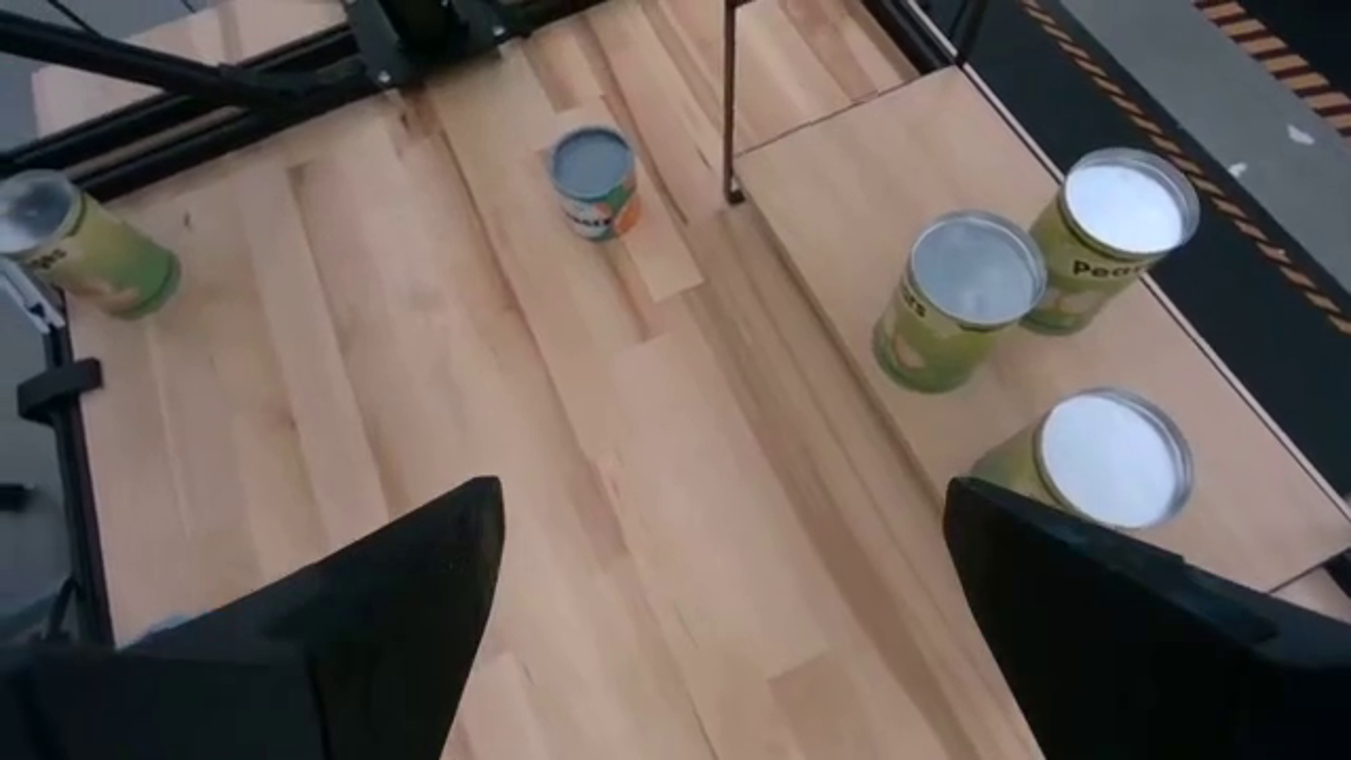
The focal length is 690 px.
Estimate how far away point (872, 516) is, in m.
0.453
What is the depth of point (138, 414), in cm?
51.5
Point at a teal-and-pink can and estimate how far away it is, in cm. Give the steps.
Position in the image: (594, 176)
Edge pixels: (588, 127), (599, 238)
Span in pixels = sqrt((599 - 588)**2 + (238 - 127)**2) = 112 px
Physical span ~ 8.2 cm
Distance from the camera = focal length * physical span / span in pixels = 690 * 8.2 / 112 = 50.5 cm
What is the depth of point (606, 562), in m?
0.453
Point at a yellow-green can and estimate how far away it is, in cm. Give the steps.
Position in the image: (68, 241)
Edge pixels: (56, 286), (104, 209)
Span in pixels = sqrt((104 - 56)**2 + (286 - 209)**2) = 91 px
Physical span ~ 6.5 cm
Distance from the camera = focal length * physical span / span in pixels = 690 * 6.5 / 91 = 49.3 cm
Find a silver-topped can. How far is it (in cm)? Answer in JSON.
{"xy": [1094, 461], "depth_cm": 31.6}
